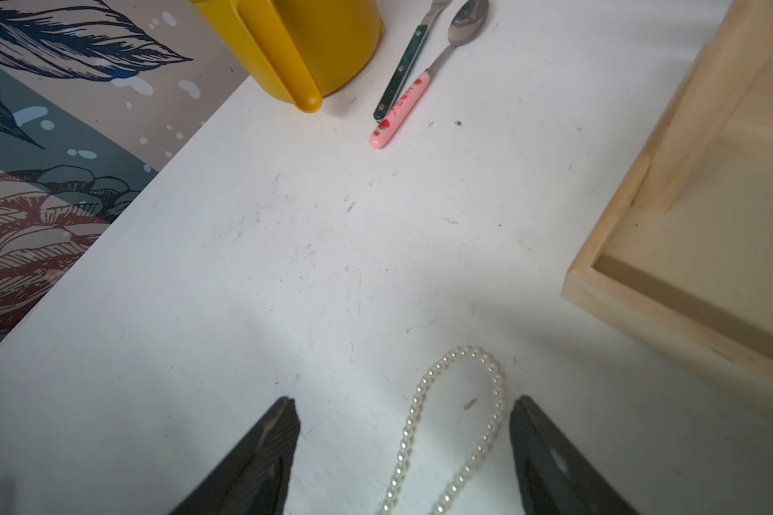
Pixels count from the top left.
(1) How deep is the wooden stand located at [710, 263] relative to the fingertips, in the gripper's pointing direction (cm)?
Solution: Looks like 7 cm.
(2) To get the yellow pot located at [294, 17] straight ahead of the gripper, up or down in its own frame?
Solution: Move up.
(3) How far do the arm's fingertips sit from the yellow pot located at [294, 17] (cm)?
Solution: Estimated at 29 cm.
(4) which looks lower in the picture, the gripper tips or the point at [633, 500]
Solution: In the picture, the point at [633, 500] appears lower than the gripper tips.
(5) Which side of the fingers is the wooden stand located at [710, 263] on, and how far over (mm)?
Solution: It comes to 154 mm right.
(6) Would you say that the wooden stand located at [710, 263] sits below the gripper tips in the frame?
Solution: No.
